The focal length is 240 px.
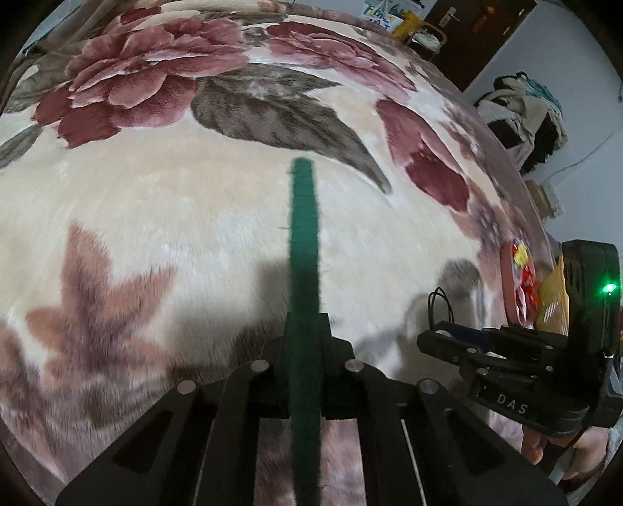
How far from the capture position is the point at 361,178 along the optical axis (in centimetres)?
24.5

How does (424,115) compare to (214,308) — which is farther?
(424,115)

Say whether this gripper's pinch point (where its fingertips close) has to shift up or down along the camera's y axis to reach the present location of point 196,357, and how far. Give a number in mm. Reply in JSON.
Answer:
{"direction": "down", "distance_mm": 33}

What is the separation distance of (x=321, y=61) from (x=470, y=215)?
0.41m

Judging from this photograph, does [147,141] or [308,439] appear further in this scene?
[147,141]

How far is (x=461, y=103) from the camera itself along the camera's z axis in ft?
1.74

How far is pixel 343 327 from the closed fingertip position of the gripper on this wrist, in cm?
6.0

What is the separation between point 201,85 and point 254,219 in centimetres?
27.0

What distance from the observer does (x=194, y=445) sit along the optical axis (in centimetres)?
4.6

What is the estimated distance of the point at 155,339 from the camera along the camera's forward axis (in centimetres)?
14.2

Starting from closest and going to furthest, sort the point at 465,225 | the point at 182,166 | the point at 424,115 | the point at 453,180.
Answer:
the point at 182,166
the point at 465,225
the point at 453,180
the point at 424,115

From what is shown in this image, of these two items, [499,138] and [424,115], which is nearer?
[424,115]

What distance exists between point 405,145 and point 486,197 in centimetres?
17.4

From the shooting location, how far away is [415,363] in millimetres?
186

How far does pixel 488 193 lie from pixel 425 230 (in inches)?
9.08

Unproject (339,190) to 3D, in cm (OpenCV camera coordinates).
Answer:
(2.7, -6.9, 22.6)

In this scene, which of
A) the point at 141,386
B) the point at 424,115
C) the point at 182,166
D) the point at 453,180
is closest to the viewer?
the point at 141,386

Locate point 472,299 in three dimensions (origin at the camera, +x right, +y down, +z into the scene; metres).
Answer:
(0.181, 0.043, 0.224)

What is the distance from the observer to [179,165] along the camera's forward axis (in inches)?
7.41

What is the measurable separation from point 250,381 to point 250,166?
0.625ft

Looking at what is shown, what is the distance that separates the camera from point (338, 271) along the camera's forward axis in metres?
0.20

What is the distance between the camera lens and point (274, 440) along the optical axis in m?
0.13

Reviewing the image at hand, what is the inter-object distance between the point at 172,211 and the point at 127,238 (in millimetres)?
45

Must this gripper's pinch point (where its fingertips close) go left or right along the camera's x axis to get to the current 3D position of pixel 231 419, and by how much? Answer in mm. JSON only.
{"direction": "left", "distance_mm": 21}

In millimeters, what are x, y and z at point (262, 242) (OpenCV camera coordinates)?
(-38, -15, 186)

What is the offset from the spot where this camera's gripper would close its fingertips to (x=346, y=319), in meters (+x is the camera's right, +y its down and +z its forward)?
(0.028, 0.012, 0.054)

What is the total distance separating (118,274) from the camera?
146mm
